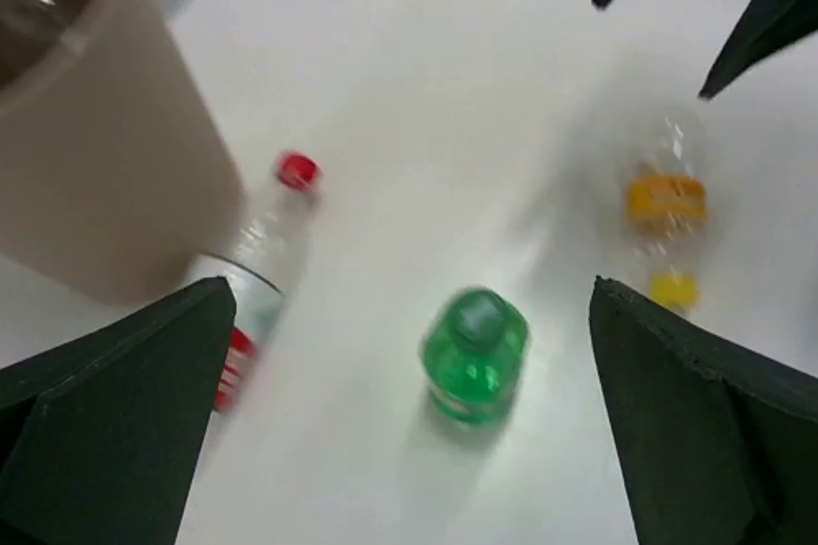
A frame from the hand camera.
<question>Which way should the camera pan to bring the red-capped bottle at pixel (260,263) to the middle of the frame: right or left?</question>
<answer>left</answer>
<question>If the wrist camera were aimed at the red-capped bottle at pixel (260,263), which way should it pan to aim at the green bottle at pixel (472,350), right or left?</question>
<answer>right</answer>
